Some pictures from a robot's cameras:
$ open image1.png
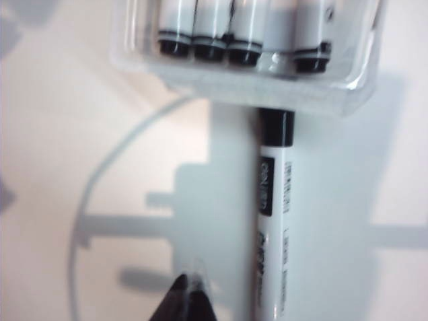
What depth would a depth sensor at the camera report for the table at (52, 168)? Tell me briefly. Roughly 0.163 metres.
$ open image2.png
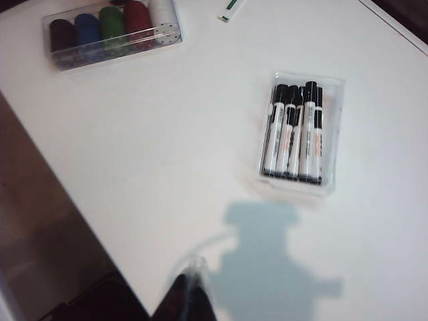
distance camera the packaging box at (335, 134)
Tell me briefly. About 0.427 metres from the camera.
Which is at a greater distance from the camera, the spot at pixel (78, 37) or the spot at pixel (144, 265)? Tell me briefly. The spot at pixel (78, 37), by depth.
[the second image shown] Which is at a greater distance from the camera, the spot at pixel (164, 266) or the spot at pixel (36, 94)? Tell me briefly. The spot at pixel (36, 94) is further.
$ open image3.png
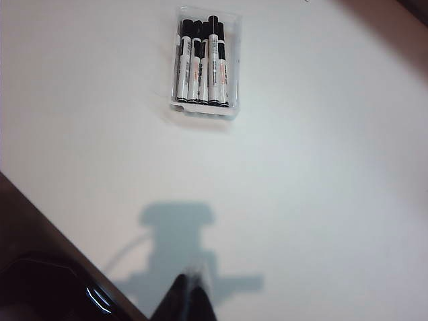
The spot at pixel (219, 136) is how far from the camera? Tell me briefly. Maybe 0.452 metres.
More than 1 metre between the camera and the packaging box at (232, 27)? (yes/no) No.
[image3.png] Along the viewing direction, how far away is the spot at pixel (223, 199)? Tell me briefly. Roughly 0.429 metres.
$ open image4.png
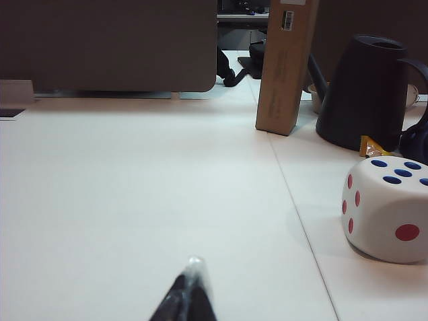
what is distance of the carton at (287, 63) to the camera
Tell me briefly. It's about 0.516 metres away.
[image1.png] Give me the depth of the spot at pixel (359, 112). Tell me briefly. Roughly 0.143 metres.
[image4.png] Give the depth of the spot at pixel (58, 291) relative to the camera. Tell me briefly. Roughly 0.270 metres from the viewpoint.
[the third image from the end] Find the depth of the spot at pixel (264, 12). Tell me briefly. Close to 0.496 metres.
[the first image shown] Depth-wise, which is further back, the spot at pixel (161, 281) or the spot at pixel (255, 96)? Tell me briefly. I'd go with the spot at pixel (161, 281).
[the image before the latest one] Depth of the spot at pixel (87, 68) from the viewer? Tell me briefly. Approximately 0.444 metres.
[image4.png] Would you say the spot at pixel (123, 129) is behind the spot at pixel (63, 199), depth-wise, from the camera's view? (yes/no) Yes.
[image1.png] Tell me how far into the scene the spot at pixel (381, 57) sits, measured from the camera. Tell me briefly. It's about 0.137 metres away.
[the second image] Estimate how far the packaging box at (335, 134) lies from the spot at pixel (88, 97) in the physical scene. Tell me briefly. It's about 0.372 metres.
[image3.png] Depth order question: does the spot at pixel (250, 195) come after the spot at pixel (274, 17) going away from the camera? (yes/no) No.
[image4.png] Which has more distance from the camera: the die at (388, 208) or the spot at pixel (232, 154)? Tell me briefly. It's the spot at pixel (232, 154).
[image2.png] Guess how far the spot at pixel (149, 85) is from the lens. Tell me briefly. I'd estimate 0.474 metres.
